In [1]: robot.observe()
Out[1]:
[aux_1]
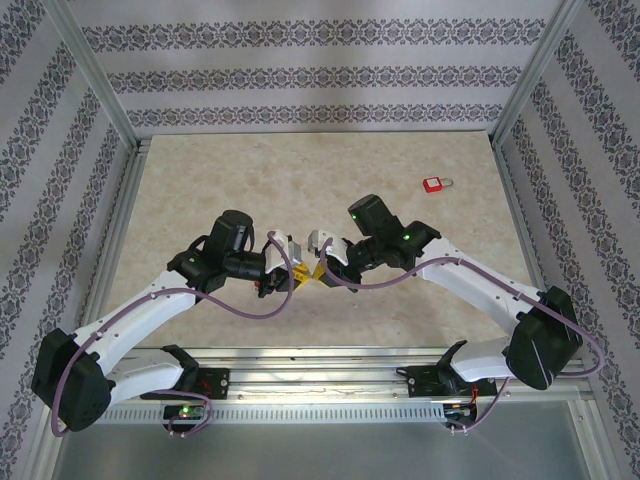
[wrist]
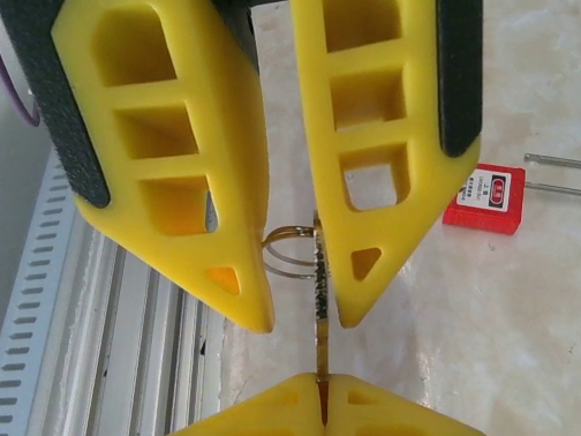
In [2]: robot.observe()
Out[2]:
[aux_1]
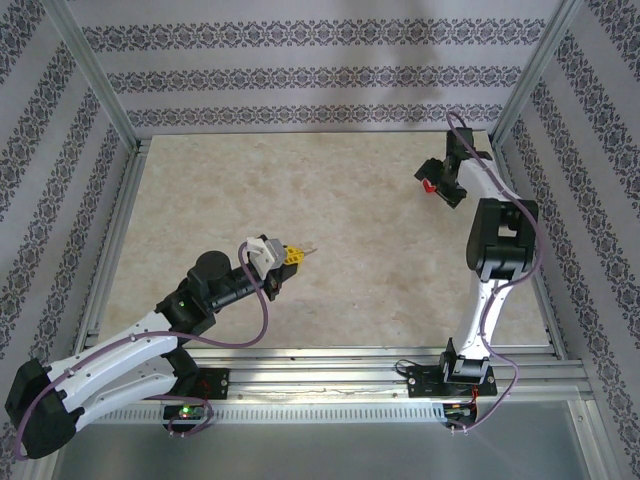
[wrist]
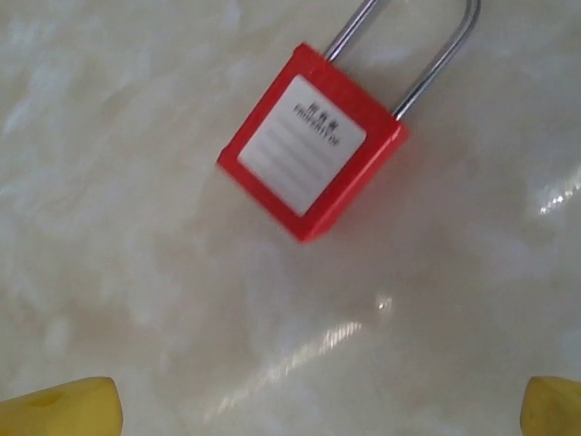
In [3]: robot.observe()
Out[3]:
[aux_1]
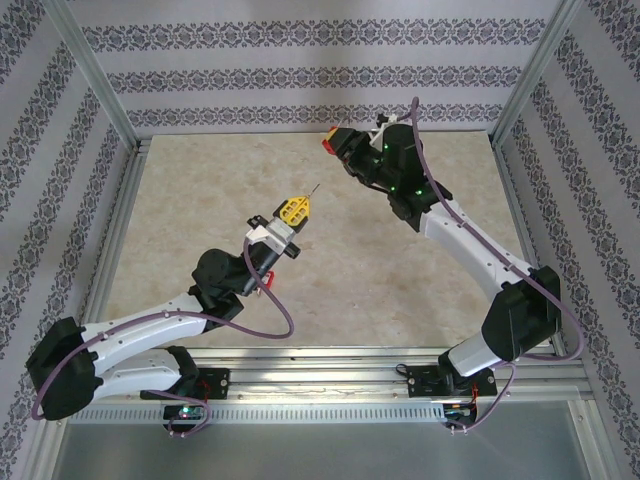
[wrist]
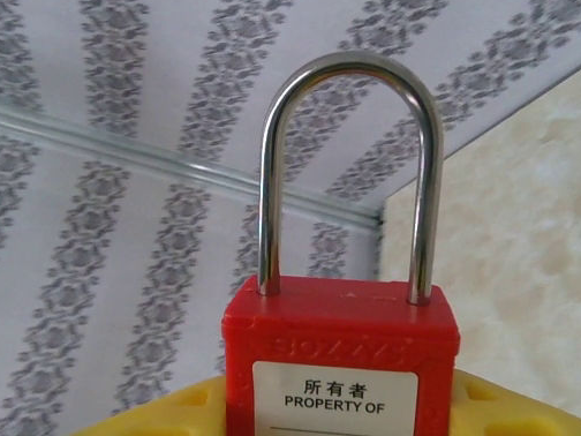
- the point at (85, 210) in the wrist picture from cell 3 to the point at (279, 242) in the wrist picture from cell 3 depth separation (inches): 25.1
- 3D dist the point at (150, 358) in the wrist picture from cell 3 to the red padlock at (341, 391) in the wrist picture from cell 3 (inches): 26.7
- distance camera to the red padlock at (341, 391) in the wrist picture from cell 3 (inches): 2.9
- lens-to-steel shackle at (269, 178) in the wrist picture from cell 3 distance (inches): 3.2
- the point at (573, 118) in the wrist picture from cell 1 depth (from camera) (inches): 11.9
